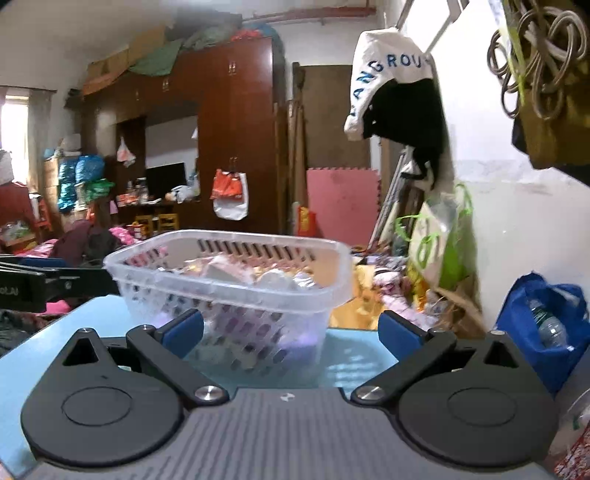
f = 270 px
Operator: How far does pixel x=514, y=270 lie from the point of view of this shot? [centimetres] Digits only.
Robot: 57.5
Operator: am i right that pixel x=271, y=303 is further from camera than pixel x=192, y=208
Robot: no
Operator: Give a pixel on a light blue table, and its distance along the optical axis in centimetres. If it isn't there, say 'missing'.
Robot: x=353, y=354, 33.1 cm
